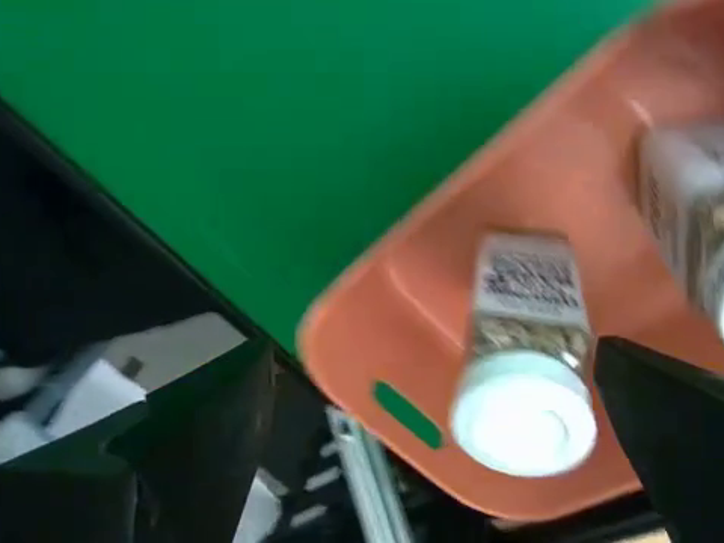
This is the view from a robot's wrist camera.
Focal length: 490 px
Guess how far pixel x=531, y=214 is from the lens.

The depth of pixel x=531, y=214 is 8.6 in.

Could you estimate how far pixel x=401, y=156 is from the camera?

In camera coordinates, pixel x=401, y=156 has a depth of 8.9 in.

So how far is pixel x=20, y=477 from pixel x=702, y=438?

Taking depth into account, pixel x=20, y=477 and pixel x=702, y=438 are 3.4 in apart.

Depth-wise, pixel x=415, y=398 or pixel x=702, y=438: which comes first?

Weighing pixel x=415, y=398 against pixel x=702, y=438 for camera distance, the nearer is pixel x=702, y=438.

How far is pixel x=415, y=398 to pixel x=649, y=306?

distance from pixel x=415, y=398 to pixel x=649, y=306 is roughly 4.6 in

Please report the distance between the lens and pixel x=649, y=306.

The depth of pixel x=649, y=306 is 8.6 in.

